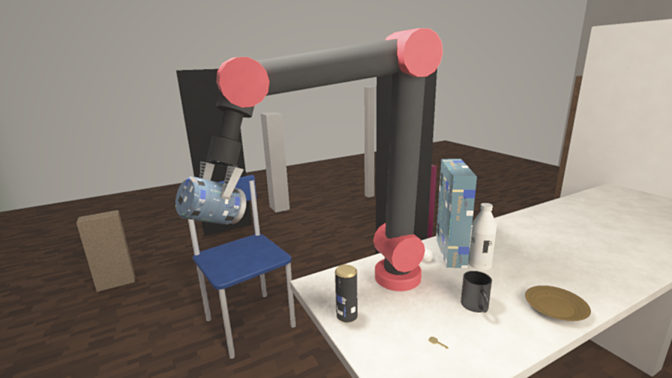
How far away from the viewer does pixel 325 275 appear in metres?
1.06

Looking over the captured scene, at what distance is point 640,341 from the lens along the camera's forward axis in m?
1.74

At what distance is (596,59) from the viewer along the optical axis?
169.5 cm

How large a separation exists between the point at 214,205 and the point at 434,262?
0.70 meters

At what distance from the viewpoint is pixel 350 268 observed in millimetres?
845

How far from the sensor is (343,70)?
79.2 centimetres

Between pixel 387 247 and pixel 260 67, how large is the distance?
0.55m

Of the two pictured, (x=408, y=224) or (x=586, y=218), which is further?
(x=586, y=218)

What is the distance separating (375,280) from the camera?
1.02 m

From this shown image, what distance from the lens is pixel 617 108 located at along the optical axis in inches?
65.17

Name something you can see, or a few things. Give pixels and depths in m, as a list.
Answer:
- can (346, 293): 0.834 m
- box (455, 212): 1.021 m
- mug (476, 293): 0.870 m
- jar (208, 202): 0.727 m

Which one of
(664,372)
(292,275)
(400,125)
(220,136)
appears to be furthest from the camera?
(292,275)

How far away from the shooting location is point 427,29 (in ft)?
2.56

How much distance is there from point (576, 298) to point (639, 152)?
1127 millimetres

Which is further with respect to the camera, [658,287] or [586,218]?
[586,218]

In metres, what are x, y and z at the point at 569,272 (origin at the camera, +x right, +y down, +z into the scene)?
(0.674, 0.241, 1.037)

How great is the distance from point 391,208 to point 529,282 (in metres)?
0.45

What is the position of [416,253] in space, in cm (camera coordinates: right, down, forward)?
(21.6, 17.1, 96.1)
